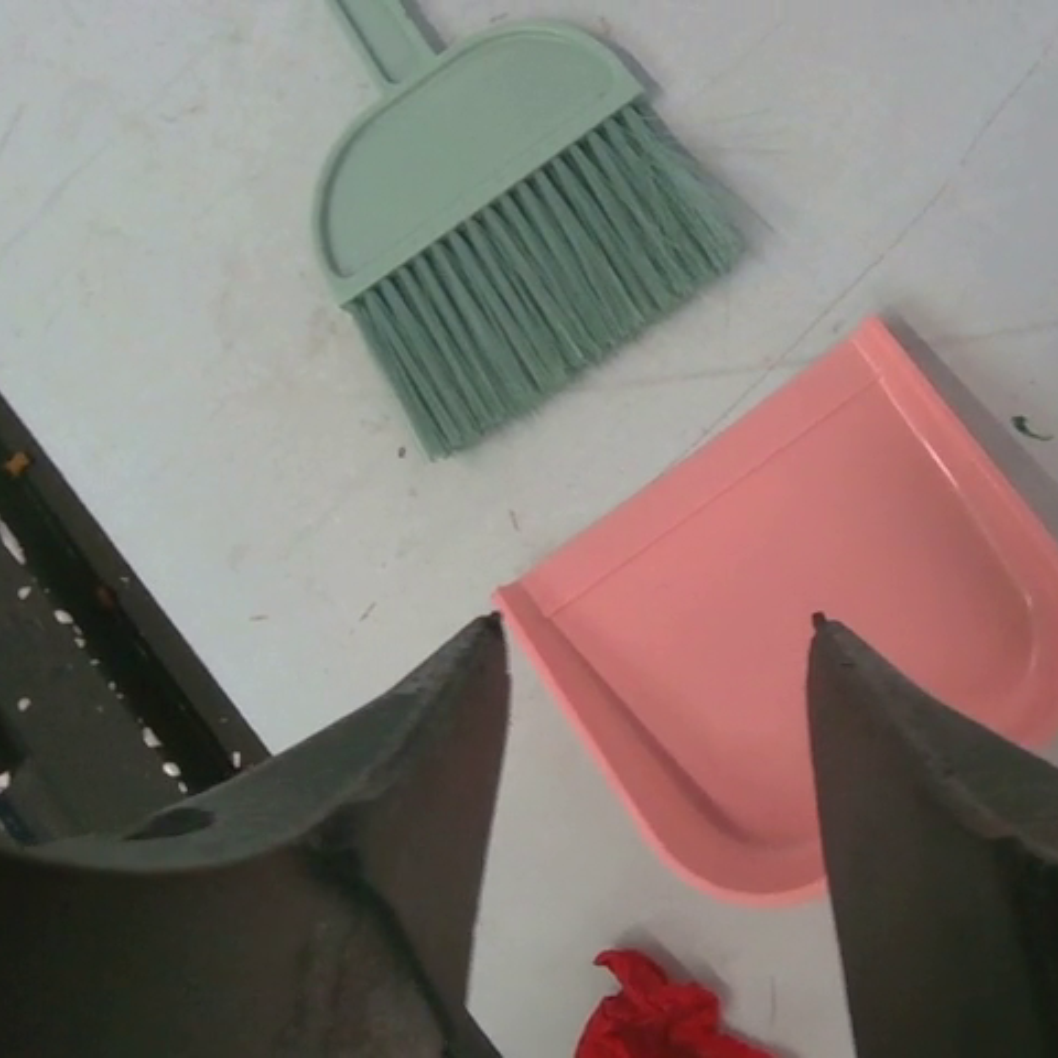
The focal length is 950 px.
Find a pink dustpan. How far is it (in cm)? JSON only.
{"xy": [843, 512], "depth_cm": 29.0}
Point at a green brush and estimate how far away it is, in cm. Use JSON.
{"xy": [525, 230], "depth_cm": 30.8}
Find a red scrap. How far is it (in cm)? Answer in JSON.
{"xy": [662, 1008], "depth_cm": 27.9}
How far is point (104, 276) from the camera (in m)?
0.34
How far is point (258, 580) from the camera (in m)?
0.32
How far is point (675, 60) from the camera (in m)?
0.31
